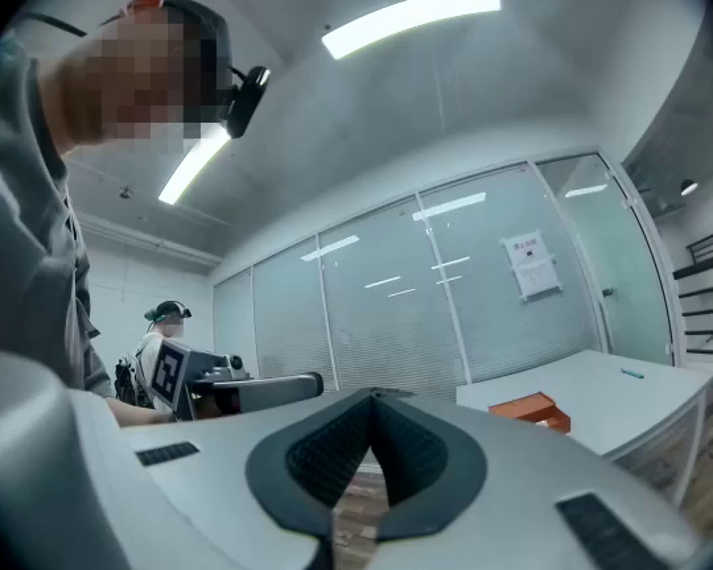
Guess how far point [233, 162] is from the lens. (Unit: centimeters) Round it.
230 cm
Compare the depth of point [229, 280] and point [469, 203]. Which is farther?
Point [229, 280]
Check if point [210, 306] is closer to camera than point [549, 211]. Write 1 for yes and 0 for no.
0
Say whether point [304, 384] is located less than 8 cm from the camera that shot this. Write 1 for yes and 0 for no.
0
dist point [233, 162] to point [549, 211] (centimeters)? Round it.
363 cm
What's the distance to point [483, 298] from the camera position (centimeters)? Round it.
130 cm
